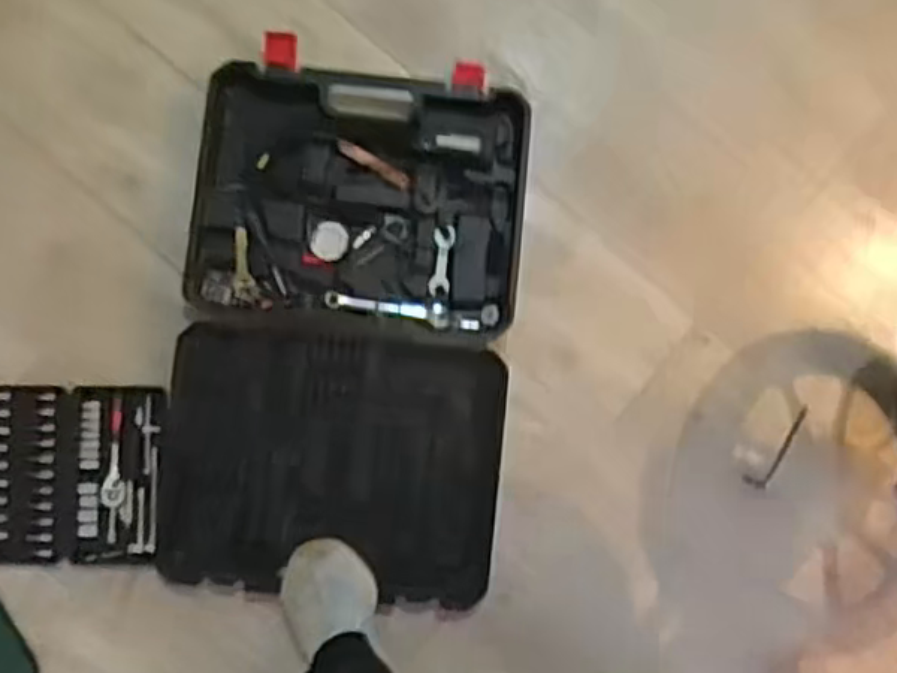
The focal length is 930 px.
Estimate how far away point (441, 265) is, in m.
1.19
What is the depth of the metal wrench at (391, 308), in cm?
118.5
